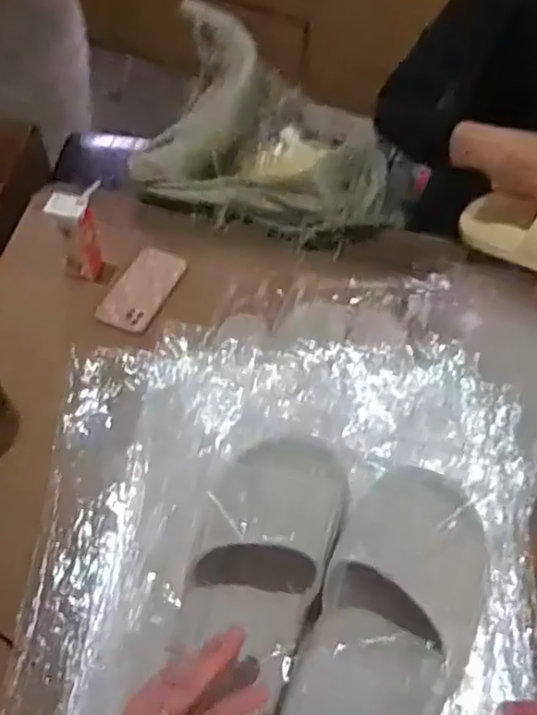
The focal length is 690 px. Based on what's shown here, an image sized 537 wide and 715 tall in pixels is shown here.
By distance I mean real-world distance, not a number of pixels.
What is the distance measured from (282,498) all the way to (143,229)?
74.1 centimetres

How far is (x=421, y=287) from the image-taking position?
1.031 metres

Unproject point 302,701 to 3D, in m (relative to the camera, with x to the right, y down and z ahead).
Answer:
(0.024, 0.242, 0.464)

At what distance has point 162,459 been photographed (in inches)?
23.12

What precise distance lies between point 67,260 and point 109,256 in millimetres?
66

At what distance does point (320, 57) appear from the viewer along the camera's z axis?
2517mm

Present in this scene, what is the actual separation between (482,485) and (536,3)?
2.829 ft

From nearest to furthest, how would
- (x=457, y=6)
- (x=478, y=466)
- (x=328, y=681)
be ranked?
(x=328, y=681) < (x=478, y=466) < (x=457, y=6)

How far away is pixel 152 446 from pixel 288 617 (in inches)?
7.42

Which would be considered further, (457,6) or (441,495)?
(457,6)

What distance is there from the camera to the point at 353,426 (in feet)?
2.060

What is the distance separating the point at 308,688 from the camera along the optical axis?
18.36 inches

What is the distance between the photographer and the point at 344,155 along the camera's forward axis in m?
1.235

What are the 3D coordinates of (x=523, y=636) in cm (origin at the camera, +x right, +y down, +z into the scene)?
(19.7, 21.7, 52.4)

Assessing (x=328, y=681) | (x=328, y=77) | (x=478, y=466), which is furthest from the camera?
(x=328, y=77)

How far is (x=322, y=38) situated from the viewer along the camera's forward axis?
8.203 ft

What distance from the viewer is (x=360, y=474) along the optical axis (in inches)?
23.42

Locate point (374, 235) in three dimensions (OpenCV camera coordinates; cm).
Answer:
(18.2, -20.8, 123.1)

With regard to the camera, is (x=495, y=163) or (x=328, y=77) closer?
(x=495, y=163)

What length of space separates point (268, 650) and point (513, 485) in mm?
252

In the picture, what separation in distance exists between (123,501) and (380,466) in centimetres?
22.6

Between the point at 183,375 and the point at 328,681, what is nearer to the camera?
the point at 328,681

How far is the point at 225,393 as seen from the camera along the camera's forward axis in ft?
2.083
